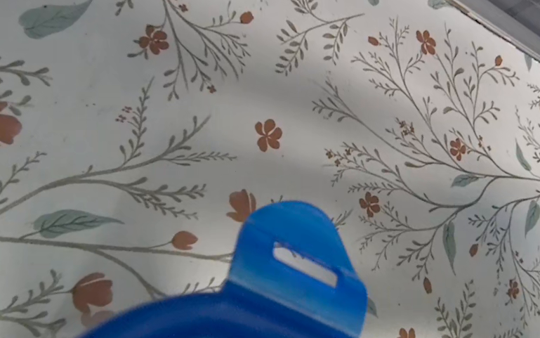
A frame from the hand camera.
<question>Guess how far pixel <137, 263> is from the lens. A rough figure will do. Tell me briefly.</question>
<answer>In camera coordinates, pixel <137, 263> has a depth of 23 centimeters.</answer>
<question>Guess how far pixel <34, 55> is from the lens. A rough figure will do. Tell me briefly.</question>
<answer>In camera coordinates, pixel <34, 55> has a depth of 23 centimeters.</answer>
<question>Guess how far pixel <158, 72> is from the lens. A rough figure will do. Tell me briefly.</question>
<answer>In camera coordinates, pixel <158, 72> has a depth of 24 centimeters.</answer>
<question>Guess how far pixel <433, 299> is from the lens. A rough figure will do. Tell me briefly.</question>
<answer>In camera coordinates, pixel <433, 299> has a depth of 29 centimeters.</answer>
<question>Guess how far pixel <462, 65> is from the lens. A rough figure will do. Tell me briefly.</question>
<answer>In camera coordinates, pixel <462, 65> has a depth of 34 centimeters.</answer>
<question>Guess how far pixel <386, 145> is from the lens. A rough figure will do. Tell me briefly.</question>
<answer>In camera coordinates, pixel <386, 145> has a depth of 29 centimeters.</answer>
